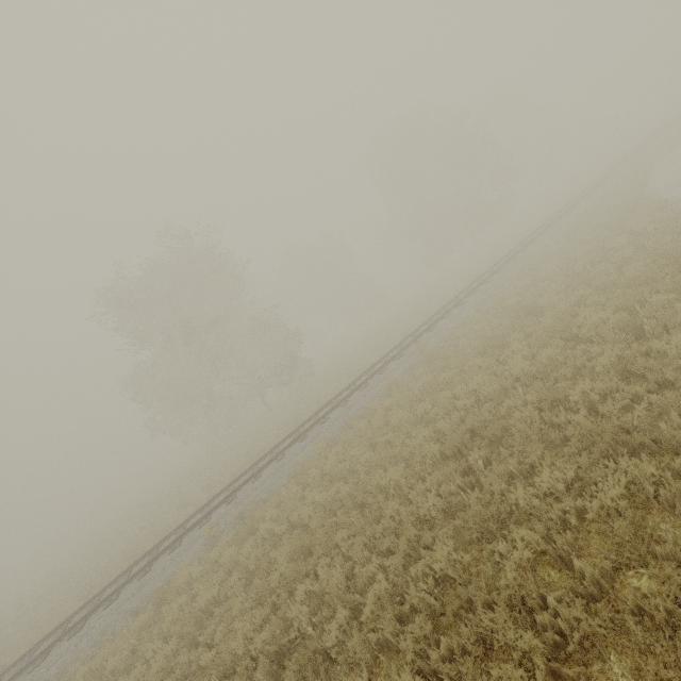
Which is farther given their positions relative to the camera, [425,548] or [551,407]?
[551,407]

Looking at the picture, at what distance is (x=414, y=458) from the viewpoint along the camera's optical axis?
855cm

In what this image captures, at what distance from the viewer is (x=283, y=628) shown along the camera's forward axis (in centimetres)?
612

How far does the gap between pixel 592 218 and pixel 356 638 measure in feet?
69.7

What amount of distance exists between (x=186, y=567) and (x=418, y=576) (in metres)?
9.48

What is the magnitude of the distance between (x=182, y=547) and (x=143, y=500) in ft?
84.9

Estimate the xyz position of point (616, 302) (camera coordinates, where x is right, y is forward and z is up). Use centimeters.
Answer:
(687, 848, 94)

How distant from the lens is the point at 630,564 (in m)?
3.91

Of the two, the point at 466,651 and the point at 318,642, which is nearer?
the point at 466,651

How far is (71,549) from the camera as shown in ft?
109

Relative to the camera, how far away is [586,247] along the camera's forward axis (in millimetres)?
13711

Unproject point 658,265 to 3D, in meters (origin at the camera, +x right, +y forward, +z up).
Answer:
(8.67, 9.30, 2.05)

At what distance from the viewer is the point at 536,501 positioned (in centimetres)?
484

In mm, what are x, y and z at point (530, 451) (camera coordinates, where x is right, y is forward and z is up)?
(3456, 6195, -2023)

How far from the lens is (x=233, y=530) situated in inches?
464

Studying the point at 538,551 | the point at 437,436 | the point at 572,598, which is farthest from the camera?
the point at 437,436

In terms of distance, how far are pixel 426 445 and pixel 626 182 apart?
23263 mm

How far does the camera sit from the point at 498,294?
630 inches

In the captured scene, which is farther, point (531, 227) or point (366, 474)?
point (531, 227)

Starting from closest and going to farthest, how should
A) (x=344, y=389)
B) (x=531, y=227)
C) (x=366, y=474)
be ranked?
(x=366, y=474), (x=344, y=389), (x=531, y=227)

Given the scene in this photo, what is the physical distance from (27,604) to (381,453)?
29650 mm
